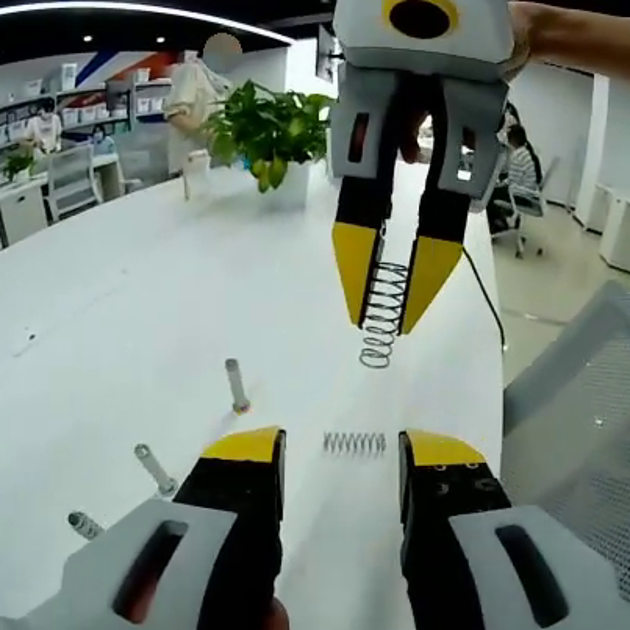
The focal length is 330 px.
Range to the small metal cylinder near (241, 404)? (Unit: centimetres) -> Around 27.8 centimetres
